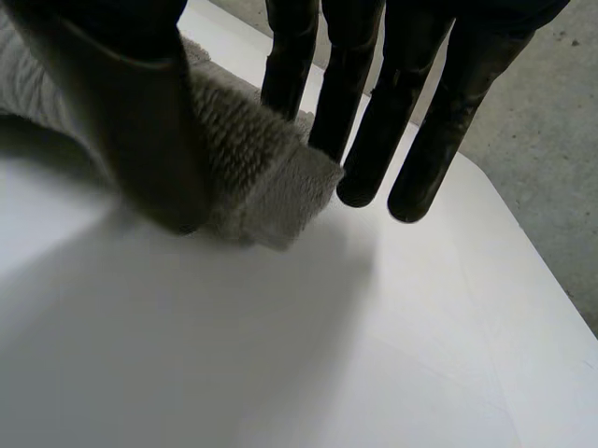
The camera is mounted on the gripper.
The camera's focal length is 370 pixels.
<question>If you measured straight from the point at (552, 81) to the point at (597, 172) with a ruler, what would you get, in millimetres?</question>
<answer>161</answer>
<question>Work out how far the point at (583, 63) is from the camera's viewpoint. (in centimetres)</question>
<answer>51</answer>
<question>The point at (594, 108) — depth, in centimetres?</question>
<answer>53</answer>
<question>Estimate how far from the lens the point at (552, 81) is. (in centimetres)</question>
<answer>53</answer>
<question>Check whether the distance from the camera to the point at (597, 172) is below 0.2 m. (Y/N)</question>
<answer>N.</answer>
